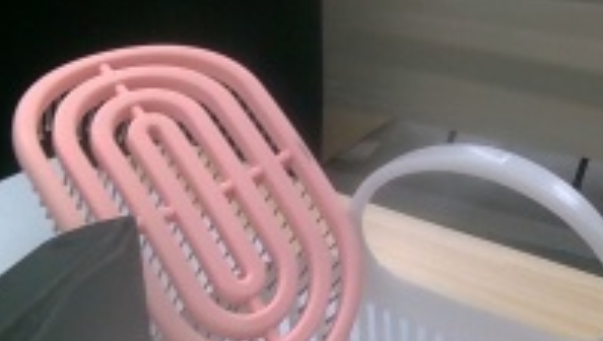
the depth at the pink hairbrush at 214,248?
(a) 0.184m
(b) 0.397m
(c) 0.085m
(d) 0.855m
a

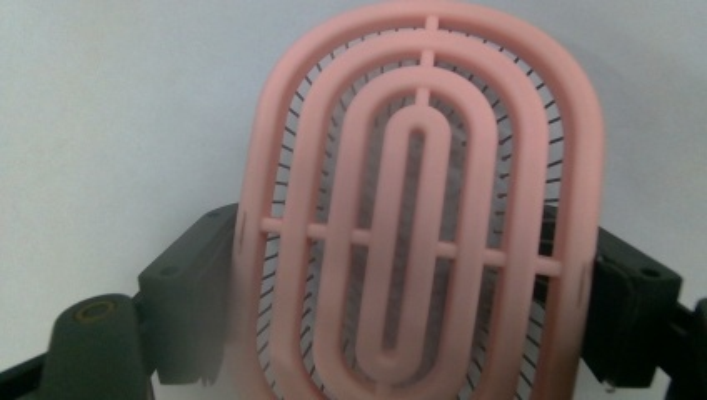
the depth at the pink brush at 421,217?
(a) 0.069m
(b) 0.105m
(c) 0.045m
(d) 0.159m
a

